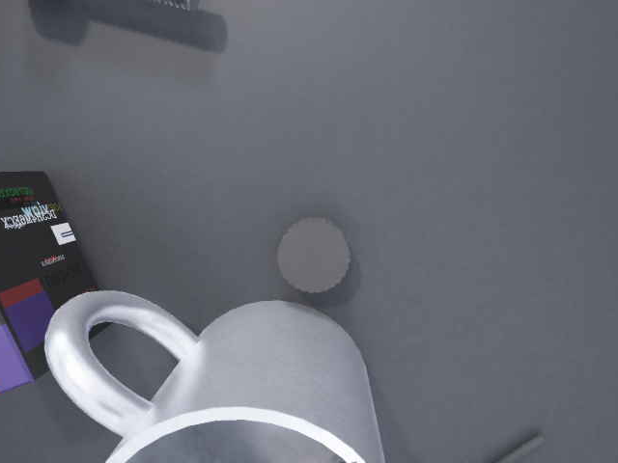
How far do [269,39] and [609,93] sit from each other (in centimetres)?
12.9

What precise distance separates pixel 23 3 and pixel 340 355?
16.7 cm

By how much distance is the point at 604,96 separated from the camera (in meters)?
0.169

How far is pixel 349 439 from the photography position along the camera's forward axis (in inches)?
4.23

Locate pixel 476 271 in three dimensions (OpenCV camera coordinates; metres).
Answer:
(0.066, 0.016, 0.180)

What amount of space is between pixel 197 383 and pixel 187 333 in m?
0.048

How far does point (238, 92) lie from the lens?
0.174 metres

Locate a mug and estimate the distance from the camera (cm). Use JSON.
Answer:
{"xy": [224, 381], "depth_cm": 11.7}

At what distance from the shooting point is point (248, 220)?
0.180 metres

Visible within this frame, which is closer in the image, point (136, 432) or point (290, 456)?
point (136, 432)

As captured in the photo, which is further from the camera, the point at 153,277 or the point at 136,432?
the point at 153,277

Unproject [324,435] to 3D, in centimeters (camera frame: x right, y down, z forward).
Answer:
(0.4, 4.6, 10.4)

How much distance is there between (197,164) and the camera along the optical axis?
178mm

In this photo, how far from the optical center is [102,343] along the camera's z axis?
0.189 m

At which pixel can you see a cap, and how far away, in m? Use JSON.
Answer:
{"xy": [313, 255], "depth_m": 0.167}

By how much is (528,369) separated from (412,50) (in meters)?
0.135

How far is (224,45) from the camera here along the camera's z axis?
0.563 feet

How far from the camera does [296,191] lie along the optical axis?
7.01 inches
